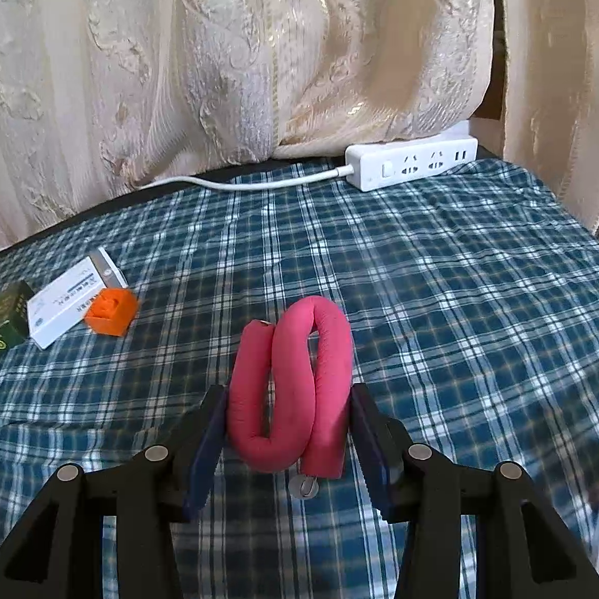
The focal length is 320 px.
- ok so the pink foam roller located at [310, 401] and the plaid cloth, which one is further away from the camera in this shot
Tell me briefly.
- The more distant is the plaid cloth.
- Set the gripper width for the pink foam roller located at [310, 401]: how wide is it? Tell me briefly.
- Just about 0.044 m.
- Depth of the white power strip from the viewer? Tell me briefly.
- Around 0.292 m.
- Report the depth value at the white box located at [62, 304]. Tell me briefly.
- Its depth is about 0.220 m.
